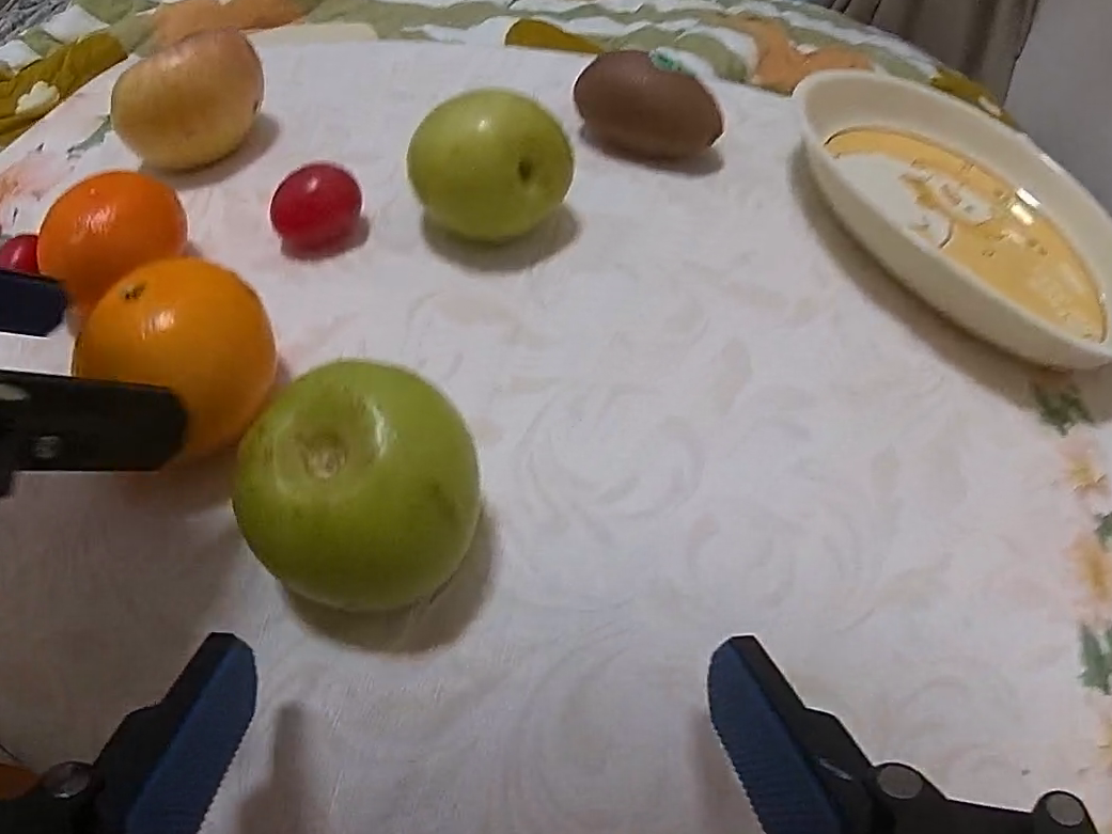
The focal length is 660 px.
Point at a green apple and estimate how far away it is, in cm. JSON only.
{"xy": [355, 482], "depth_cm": 11.7}
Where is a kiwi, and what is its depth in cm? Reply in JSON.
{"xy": [651, 111], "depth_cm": 22.4}
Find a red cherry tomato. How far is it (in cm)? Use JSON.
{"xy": [318, 203], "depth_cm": 20.4}
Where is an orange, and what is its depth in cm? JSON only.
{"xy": [188, 328], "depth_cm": 14.7}
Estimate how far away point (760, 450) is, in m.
0.168
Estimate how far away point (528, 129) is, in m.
0.184
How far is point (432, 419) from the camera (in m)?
0.127
